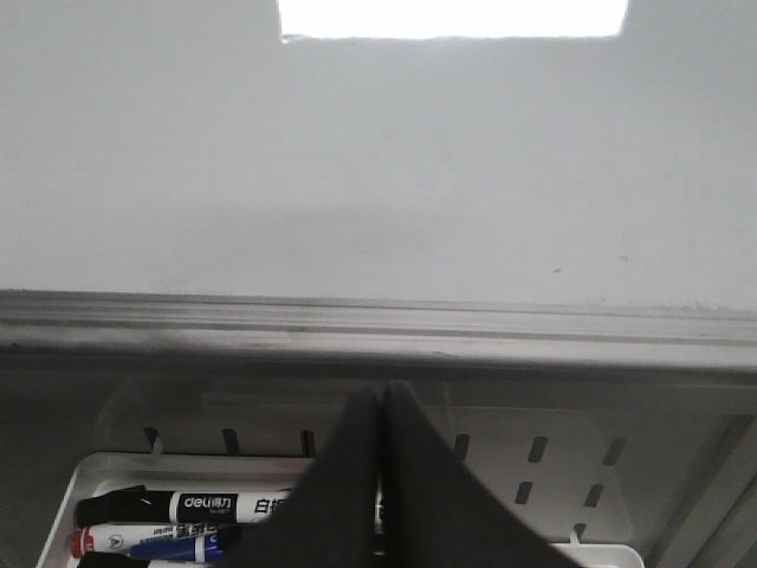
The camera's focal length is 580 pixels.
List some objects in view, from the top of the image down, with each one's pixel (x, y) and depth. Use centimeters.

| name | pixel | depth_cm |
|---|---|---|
| white plastic tray | [99, 473] | 30.8 |
| black whiteboard marker | [124, 507] | 29.2 |

